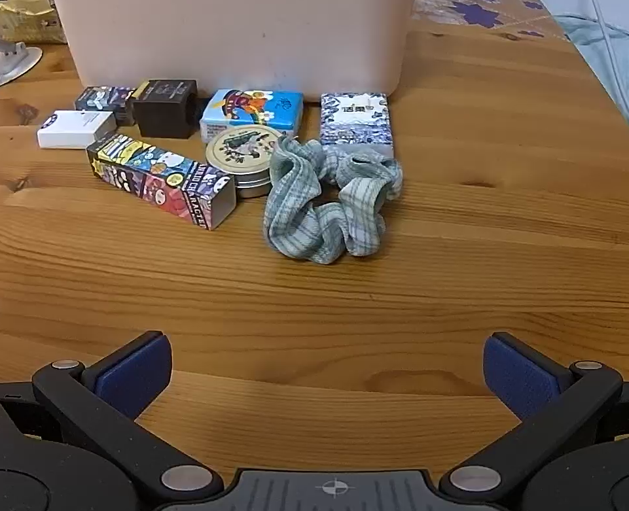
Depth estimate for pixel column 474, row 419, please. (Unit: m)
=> 0.200 m
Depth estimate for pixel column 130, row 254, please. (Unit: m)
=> 0.267 m
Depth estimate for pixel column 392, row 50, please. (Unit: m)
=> 0.321 m
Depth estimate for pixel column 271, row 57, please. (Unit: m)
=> 0.321 m
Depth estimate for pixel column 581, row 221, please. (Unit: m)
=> 0.279 m
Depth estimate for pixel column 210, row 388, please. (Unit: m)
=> 0.214 m
